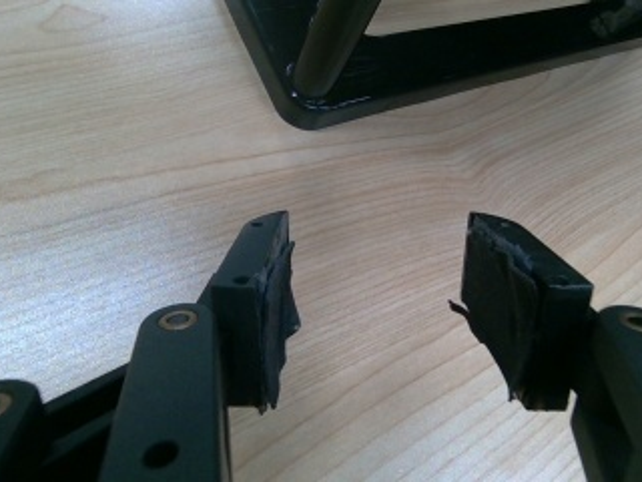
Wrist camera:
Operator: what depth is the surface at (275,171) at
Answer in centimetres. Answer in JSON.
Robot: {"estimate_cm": 16.0}
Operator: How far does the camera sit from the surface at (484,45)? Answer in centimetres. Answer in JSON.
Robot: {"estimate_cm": 20.4}
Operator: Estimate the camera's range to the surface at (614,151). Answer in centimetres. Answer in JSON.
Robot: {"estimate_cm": 22.6}
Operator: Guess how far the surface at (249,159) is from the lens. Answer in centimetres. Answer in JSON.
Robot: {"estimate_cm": 15.8}
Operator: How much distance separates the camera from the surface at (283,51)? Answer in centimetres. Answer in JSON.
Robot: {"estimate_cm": 16.3}
